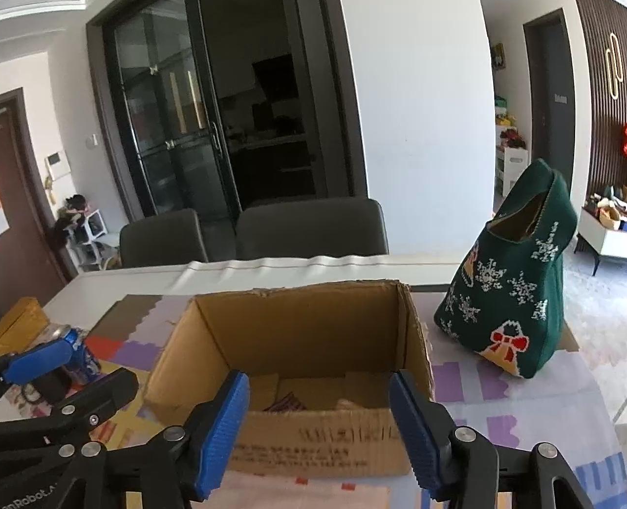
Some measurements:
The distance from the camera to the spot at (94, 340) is 52.6 cm.
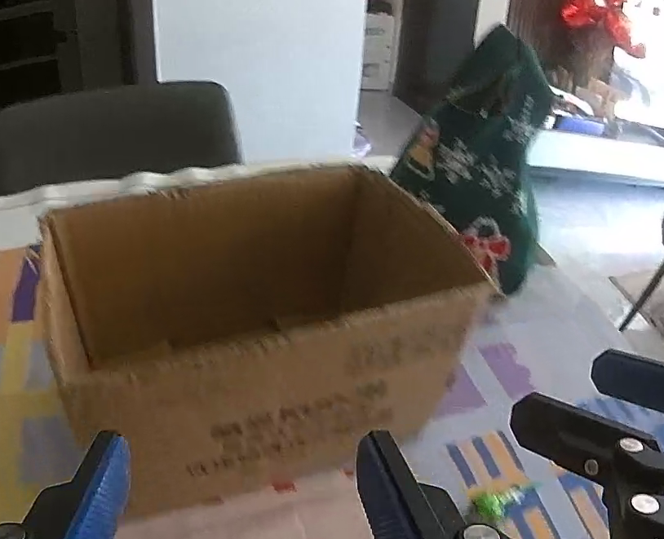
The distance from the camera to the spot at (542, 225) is 222.0 cm.
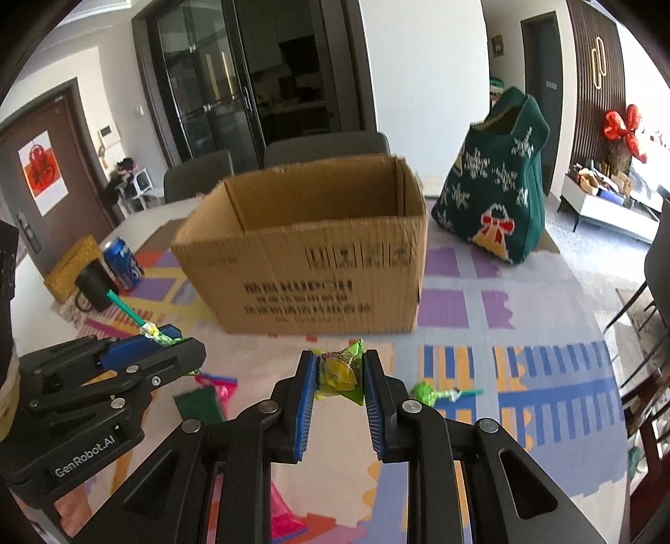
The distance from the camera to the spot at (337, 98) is 121.8 cm.
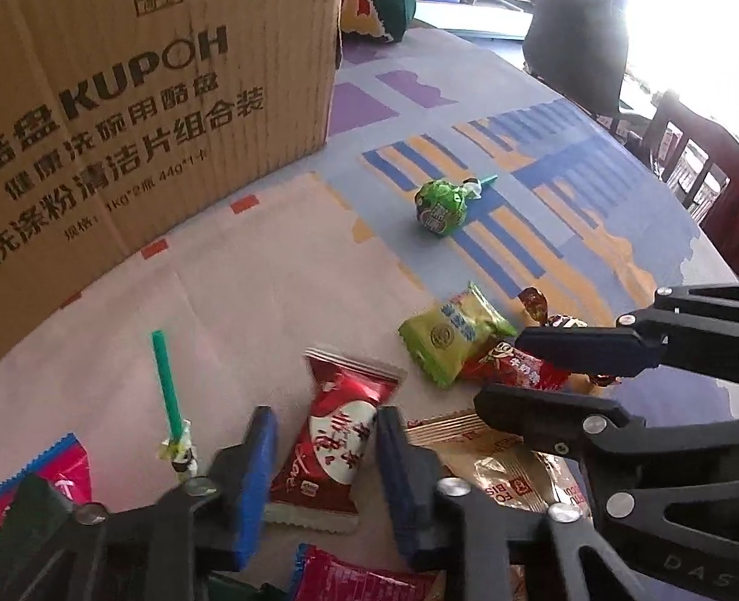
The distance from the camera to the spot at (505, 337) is 14.2 cm.
